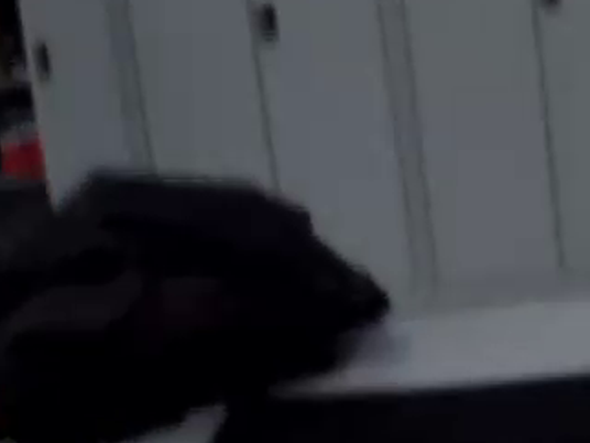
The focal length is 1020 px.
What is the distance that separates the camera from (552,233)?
345.8cm

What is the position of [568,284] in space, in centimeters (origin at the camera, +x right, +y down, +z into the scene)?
(96.9, 23.1, 349.1)

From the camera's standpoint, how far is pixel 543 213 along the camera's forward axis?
3.448 m

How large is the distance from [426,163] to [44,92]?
52.69 inches

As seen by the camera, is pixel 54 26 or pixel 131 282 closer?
pixel 131 282

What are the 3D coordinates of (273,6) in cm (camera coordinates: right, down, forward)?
(-7.7, -74.3, 344.8)

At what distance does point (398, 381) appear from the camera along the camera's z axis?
964mm

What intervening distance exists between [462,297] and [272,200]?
8.465ft

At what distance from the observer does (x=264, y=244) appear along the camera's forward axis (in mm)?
1006

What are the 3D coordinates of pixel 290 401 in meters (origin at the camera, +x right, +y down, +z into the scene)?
(-0.005, 0.168, 0.926)

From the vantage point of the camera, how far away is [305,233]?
3.426ft

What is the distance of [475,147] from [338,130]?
0.480m

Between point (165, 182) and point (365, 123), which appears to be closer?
point (165, 182)

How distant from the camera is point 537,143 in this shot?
3.395 m

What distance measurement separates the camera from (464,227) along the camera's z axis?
3514mm

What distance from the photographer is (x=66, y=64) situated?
3384 mm

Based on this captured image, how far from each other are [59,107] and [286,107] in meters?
0.800

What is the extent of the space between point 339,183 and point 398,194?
0.209m

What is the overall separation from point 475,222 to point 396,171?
0.330m

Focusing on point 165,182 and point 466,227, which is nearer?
point 165,182

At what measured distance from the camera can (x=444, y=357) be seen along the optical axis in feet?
3.317
